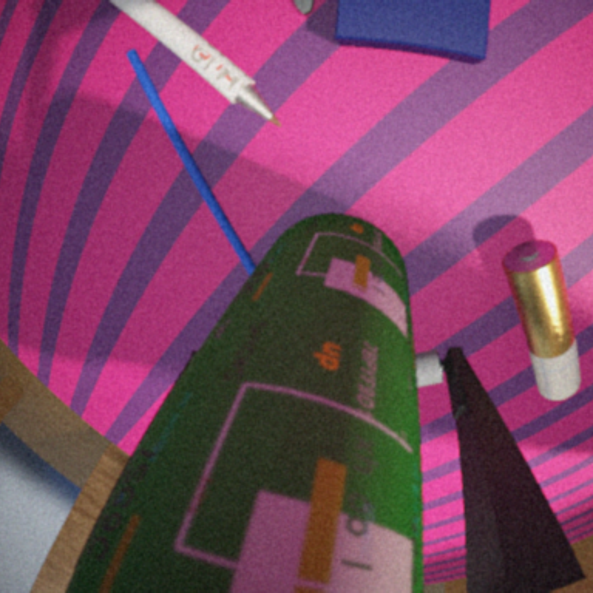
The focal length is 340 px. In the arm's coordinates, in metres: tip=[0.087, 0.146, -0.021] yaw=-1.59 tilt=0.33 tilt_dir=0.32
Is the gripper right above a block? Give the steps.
Block: pixel (417, 27)
Where the gripper would land: (327, 343)
Error right in the picture ≈ 0.032 m
Error up in the picture ≈ 0.118 m
Picture right, in the arm's axes = (cos(yaw), sin(yaw)) = (cos(-1.59), sin(-1.59)) = (-0.019, -1.000)
Picture up, in the arm's axes = (-sin(yaw), cos(yaw)) = (1.000, -0.019)
Move = error right · picture right + error up · picture up = 0.032 · (-0.019, -1.000) + 0.118 · (1.000, -0.019) = (0.117, -0.034) m
Target = tip + move = (0.087, 0.146) + (0.117, -0.034) = (0.204, 0.112) m
Length of the move = √(0.117² + (-0.034)²) = 0.122 m
Lined up (within 0.02 m)? 0.122 ≥ 0.02, so no
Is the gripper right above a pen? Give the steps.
Pen: pixel (198, 54)
Where the gripper would land: (327, 343)
Error right in the picture ≈ -0.034 m
Error up in the picture ≈ 0.116 m
Picture right, in the arm's axes = (cos(yaw), sin(yaw)) = (cos(-1.59), sin(-1.59)) = (-0.019, -1.000)
Picture up, in the arm's axes = (-sin(yaw), cos(yaw)) = (1.000, -0.019)
Move = error right · picture right + error up · picture up = -0.034 · (-0.019, -1.000) + 0.116 · (1.000, -0.019) = (0.117, 0.032) m
Target = tip + move = (0.087, 0.146) + (0.117, 0.032) = (0.204, 0.178) m
Length of the move = √(0.117² + 0.032²) = 0.121 m
Lined up (within 0.02 m)? 0.121 ≥ 0.02, so no
